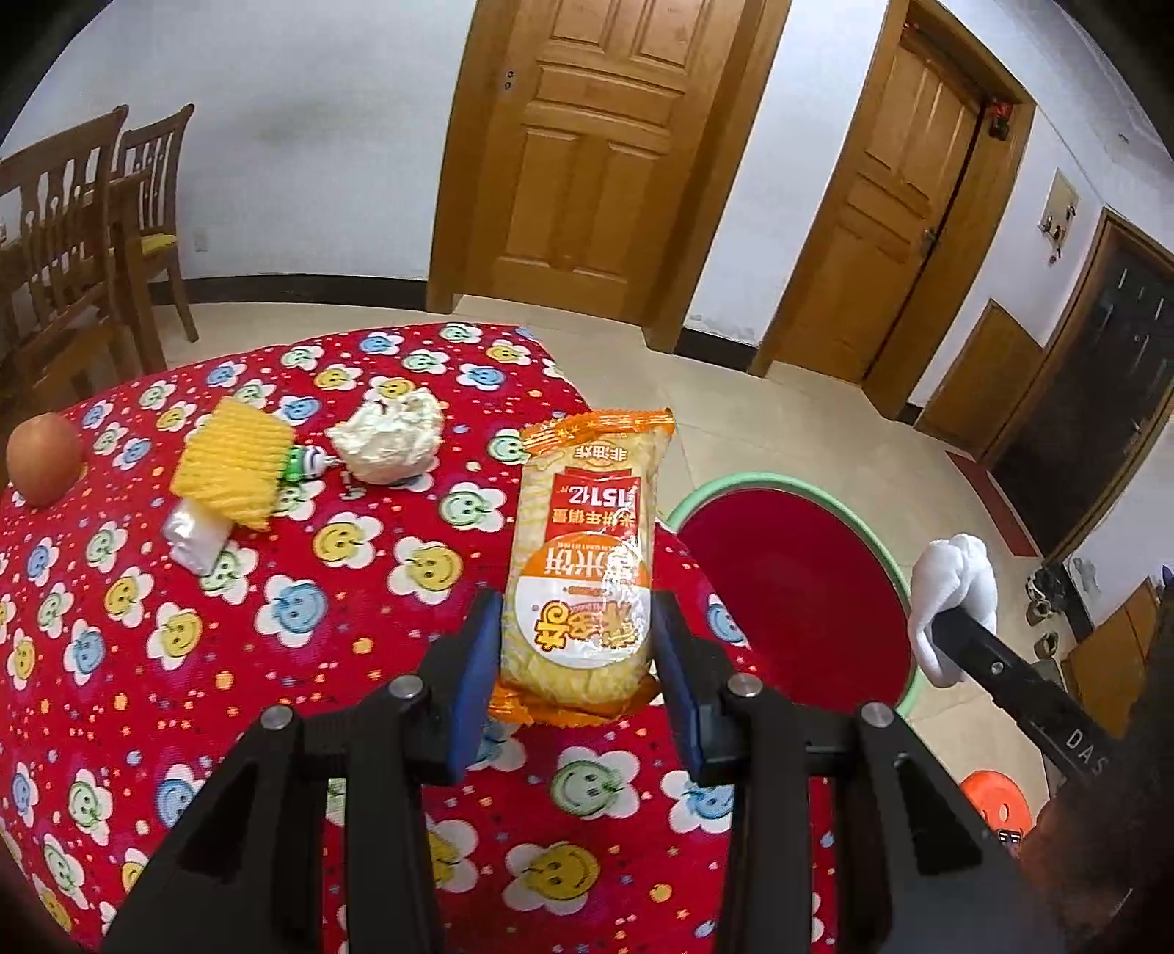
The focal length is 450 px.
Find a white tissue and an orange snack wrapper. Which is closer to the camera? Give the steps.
White tissue: at (389, 442), depth ≈ 21.3 cm
Orange snack wrapper: at (577, 650), depth ≈ 10.3 cm
Comparison: 10.3 < 21.3
Closer to the camera: orange snack wrapper
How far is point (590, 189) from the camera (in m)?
1.442
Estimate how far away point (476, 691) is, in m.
0.085
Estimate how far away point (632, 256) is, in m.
1.644
